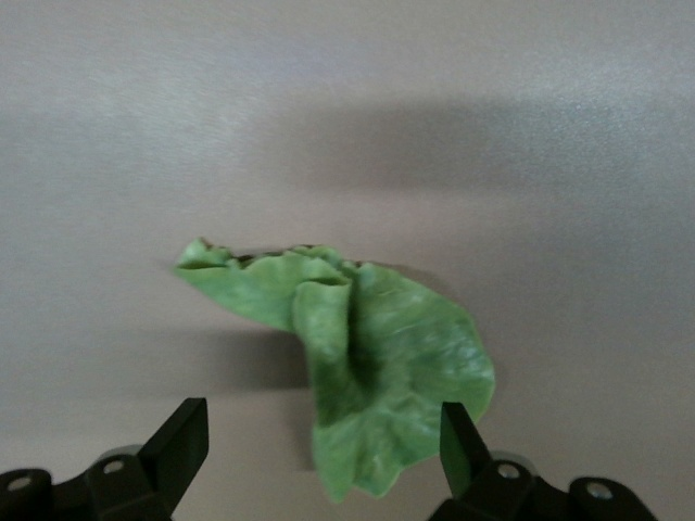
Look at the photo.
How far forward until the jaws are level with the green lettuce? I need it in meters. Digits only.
0.018
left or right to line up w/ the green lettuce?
right
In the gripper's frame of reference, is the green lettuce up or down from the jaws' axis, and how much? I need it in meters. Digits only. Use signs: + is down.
-0.025
